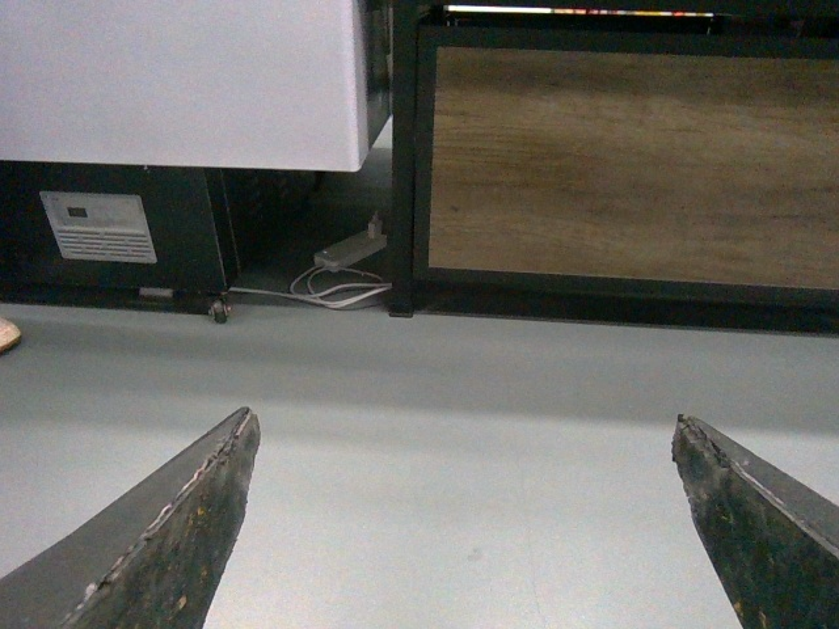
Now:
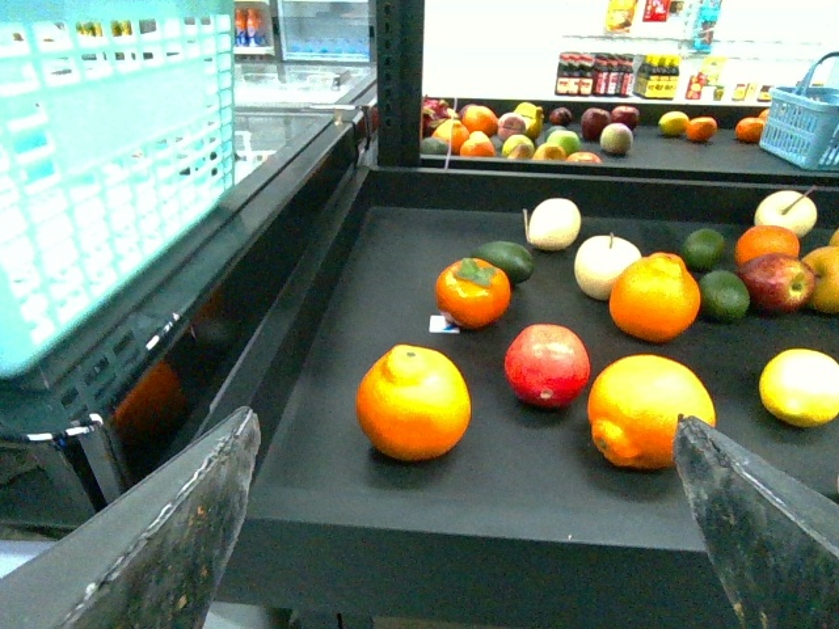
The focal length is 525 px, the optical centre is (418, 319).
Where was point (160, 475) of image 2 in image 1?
on the gripper
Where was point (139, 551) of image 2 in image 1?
on the gripper
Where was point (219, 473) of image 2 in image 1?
on the gripper
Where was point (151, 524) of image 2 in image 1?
on the gripper
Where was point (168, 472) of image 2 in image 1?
on the gripper
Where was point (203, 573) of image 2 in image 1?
on the gripper
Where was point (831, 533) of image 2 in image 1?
on the gripper
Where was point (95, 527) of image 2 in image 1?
on the gripper
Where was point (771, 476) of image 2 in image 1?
on the gripper
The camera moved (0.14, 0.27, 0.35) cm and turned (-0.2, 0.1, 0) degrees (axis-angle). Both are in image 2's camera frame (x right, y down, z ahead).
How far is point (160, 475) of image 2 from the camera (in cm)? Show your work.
Same point in image 1: it moves with the camera, so can't triangulate
Depth ≈ 7.8 cm
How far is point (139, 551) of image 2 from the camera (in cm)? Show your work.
Same point in image 1: it moves with the camera, so can't triangulate
Depth ≈ 6.5 cm
